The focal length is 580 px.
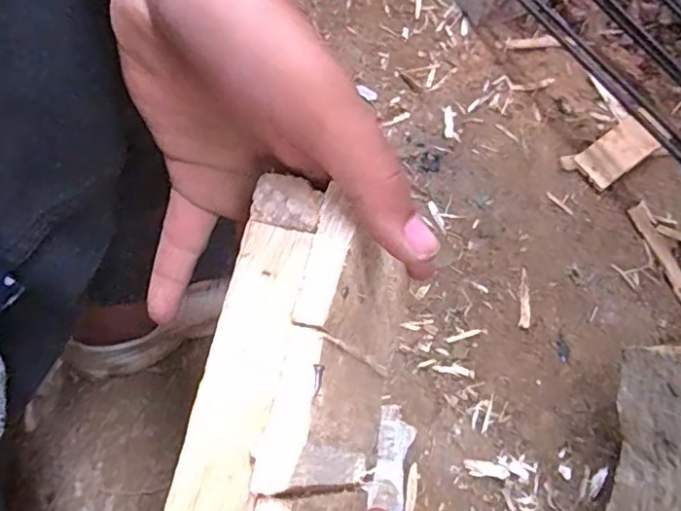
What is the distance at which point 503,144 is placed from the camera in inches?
27.88

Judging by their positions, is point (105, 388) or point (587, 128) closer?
point (105, 388)

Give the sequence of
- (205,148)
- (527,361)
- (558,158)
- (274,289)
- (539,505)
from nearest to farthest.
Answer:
(274,289) → (205,148) → (539,505) → (527,361) → (558,158)

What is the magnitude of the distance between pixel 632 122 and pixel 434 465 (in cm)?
46.9

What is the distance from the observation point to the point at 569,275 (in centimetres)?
60.4

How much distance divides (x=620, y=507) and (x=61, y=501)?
1.603ft

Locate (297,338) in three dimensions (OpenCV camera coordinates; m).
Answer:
(-0.014, 0.027, 0.189)

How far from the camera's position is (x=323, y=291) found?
19.1cm

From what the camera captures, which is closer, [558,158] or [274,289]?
[274,289]

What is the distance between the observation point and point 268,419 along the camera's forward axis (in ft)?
0.594

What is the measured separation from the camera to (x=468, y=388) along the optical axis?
1.845ft

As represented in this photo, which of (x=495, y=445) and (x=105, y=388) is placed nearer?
(x=495, y=445)

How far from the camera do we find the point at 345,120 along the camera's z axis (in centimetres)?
17.5

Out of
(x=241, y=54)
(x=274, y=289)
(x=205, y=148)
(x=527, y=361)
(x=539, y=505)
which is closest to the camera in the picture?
(x=241, y=54)

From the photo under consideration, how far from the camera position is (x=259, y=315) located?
0.195m

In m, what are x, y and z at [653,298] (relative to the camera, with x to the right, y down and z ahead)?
(0.327, 0.044, 0.585)

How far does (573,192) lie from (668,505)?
1.239 feet

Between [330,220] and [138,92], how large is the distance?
89 mm

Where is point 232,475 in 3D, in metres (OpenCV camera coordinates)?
(-0.032, 0.066, 0.176)

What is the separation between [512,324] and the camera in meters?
0.588

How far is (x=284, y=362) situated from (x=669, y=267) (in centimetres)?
55.3

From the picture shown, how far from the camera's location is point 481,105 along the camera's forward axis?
2.452ft

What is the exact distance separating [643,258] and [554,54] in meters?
0.320
